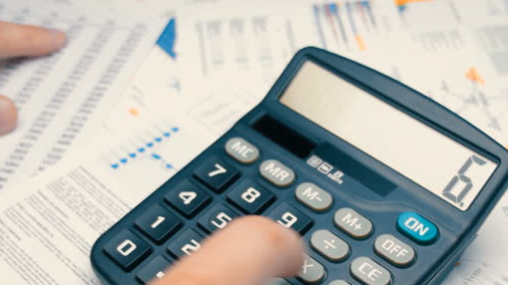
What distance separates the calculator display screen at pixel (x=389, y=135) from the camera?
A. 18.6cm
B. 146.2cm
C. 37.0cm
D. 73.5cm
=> C
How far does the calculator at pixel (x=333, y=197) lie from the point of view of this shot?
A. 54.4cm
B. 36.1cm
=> B
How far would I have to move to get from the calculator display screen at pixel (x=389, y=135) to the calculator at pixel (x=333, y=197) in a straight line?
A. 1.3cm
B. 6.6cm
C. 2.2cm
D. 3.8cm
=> D
